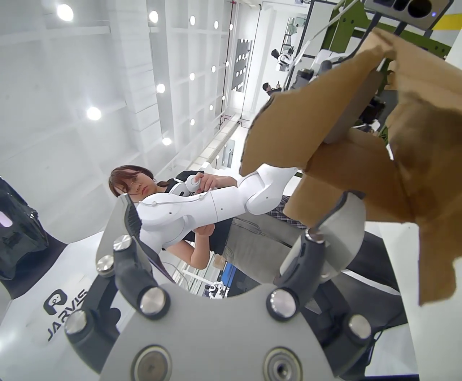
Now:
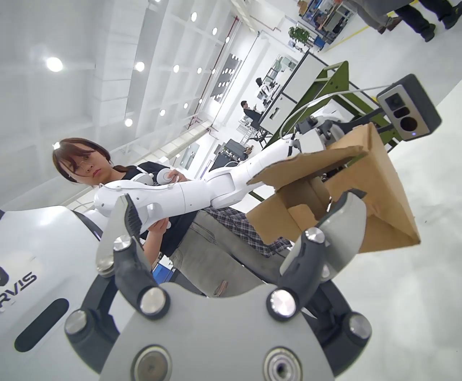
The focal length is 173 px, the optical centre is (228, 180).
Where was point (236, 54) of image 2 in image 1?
[244, 37]
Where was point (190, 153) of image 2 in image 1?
[228, 151]
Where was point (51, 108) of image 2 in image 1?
[104, 150]
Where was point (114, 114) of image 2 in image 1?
[153, 138]
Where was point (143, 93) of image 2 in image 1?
[171, 111]
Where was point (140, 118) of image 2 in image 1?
[175, 134]
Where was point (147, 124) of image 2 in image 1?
[183, 137]
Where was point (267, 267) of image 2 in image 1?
hidden
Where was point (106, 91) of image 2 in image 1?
[141, 121]
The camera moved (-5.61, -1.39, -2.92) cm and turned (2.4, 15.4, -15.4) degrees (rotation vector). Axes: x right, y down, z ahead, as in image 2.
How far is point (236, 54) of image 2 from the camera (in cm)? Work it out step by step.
Match in image 1: (244, 37)
Lens distortion: too large to triangulate
Depth ≈ 539.9 cm
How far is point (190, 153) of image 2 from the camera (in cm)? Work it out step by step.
Match in image 1: (228, 151)
Lens distortion: small
With the camera's turn undone = (228, 151) rotated by (-2.4, -15.4, 15.4) degrees = (188, 152)
Disparity in x = 188 - 190 = -2 px, too small to triangulate
Depth ≈ 608.7 cm
